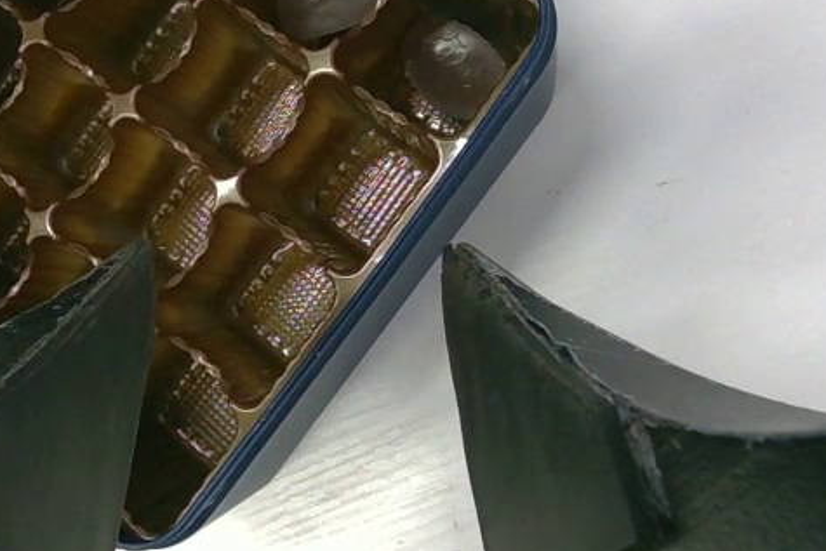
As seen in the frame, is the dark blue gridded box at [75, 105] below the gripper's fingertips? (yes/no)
No.
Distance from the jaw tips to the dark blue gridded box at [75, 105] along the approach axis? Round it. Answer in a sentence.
Projected onto the approach axis, the distance from the fingertips to the dark blue gridded box at [75, 105] comes to 9 cm.
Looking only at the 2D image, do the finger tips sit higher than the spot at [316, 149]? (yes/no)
No.
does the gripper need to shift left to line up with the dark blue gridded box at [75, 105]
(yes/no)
Yes.
